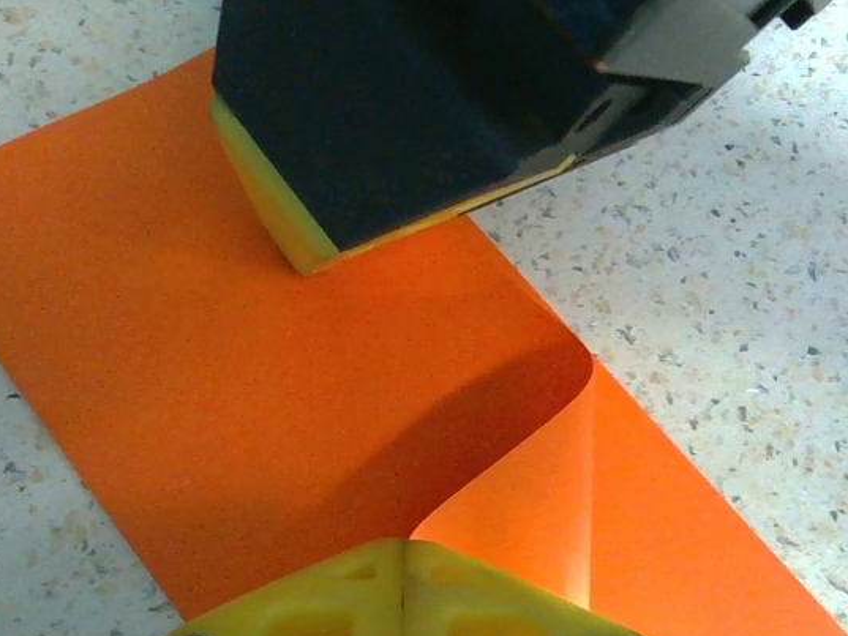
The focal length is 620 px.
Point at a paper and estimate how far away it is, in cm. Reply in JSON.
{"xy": [262, 419], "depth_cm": 12.5}
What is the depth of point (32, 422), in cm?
12.0
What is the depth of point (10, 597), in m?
0.111
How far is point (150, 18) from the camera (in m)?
0.149
